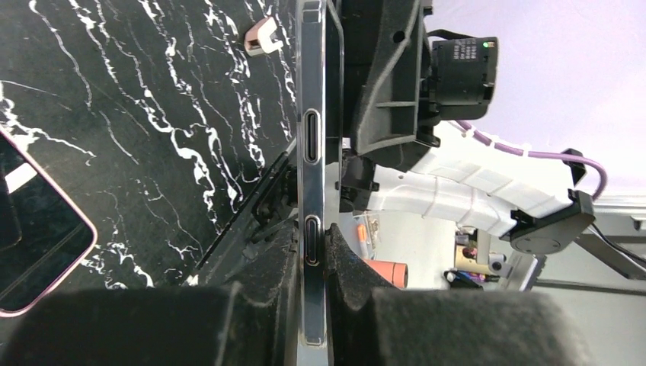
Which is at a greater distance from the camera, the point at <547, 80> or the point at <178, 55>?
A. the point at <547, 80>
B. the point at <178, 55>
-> A. the point at <547, 80>
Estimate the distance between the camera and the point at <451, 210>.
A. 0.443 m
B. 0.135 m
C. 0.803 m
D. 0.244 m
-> A. 0.443 m
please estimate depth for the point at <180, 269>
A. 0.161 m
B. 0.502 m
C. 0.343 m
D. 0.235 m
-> C. 0.343 m
